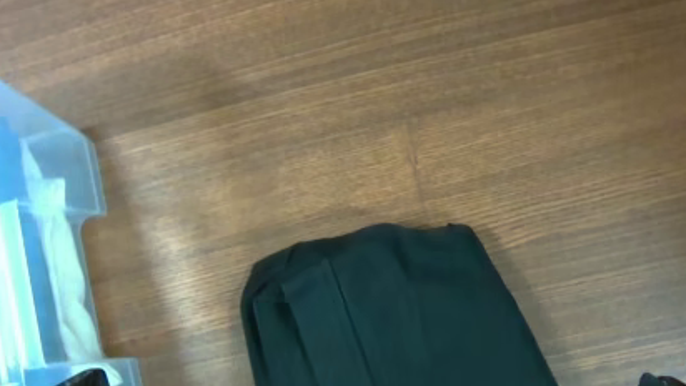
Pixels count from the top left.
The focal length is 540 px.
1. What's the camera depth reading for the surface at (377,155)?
14.8 inches.
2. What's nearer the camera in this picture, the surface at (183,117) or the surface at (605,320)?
It's the surface at (605,320).
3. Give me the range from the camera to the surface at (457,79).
I'd estimate 14.8 inches.
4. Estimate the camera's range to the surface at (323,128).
The depth is 15.1 inches.
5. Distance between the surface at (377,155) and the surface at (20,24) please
Approximately 11.5 inches.
